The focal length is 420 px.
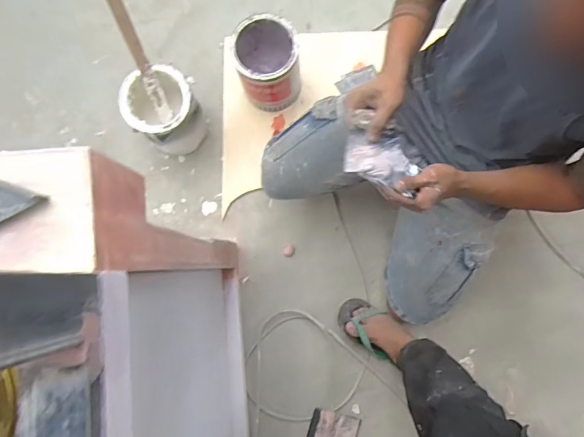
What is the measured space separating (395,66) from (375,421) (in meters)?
0.860

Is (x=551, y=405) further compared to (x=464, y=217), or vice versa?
(x=551, y=405)

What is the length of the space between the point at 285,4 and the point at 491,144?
0.731 m

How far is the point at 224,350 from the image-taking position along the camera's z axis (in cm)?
97.1

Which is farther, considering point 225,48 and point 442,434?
point 225,48

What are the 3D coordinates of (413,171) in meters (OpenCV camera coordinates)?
(0.203, -0.079, 0.702)

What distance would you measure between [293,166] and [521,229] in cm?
66.3

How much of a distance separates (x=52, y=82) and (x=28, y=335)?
1.129 metres

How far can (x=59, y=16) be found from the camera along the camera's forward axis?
115.6 cm

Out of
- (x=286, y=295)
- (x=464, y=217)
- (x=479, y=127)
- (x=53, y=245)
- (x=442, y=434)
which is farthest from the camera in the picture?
(x=286, y=295)

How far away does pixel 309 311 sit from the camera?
3.565 ft

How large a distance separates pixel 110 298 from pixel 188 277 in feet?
1.437

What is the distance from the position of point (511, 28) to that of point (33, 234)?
579 mm

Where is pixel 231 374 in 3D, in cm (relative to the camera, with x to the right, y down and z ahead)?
(-14.4, 37.0, 99.8)

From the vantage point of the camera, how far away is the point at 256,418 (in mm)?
1033

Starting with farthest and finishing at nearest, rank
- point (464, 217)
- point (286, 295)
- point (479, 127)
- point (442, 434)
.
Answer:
1. point (286, 295)
2. point (464, 217)
3. point (479, 127)
4. point (442, 434)

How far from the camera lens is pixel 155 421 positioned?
53.9 centimetres

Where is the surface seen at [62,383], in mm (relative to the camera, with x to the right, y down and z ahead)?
(-157, 113, 288)

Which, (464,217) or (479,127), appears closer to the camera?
(479,127)

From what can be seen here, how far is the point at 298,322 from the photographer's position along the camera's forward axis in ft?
3.508

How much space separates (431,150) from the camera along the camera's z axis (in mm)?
828

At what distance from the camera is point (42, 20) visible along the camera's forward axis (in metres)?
1.166

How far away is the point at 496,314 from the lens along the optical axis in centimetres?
110.3
